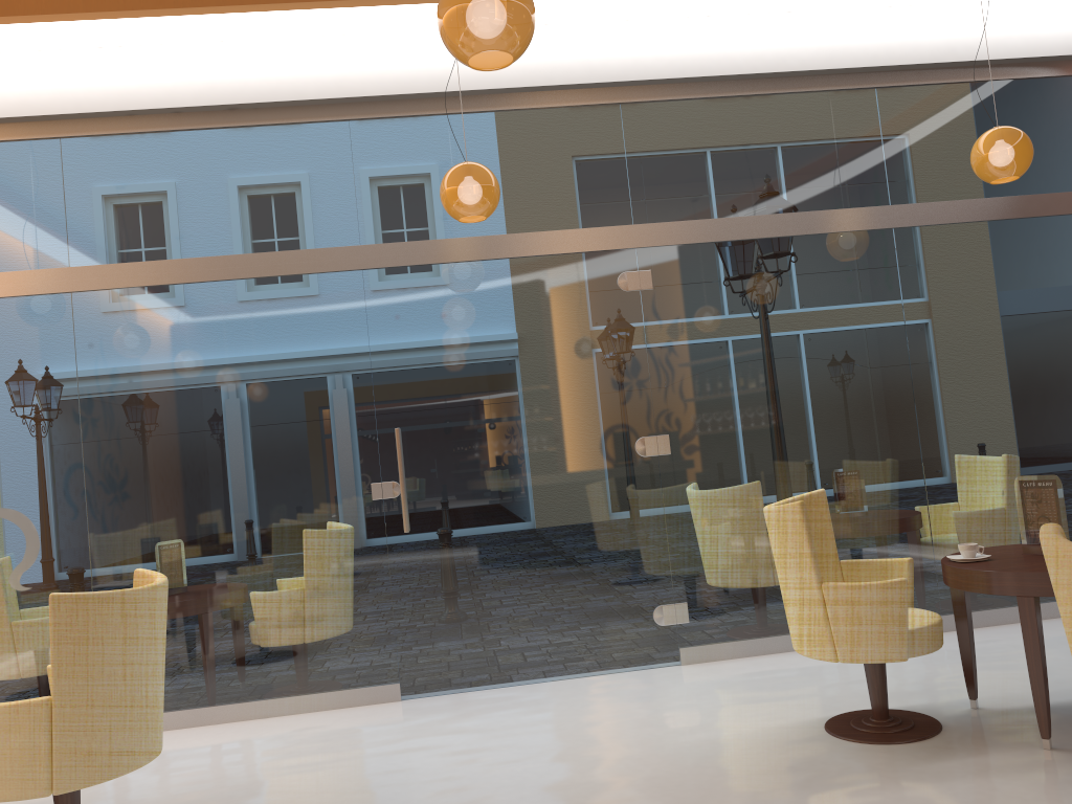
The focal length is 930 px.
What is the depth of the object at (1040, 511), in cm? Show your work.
Opposite edges: (1029, 475), (1037, 544)
Actual span ≈ 29.3 cm
Apparent span = √((1037 - 1029)² + (544 - 475)²) = 69 px
Distance from the camera = focal length · actual span / apparent span = 930 · 29.3 / 69 = 394.9 cm
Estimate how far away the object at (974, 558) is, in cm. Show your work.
Opposite edges: (945, 557), (990, 557)
Actual span ≈ 19.3 cm
Apparent span = 990 - 945 = 45 px
Distance from the camera = focal length · actual span / apparent span = 930 · 19.3 / 45 = 398.9 cm
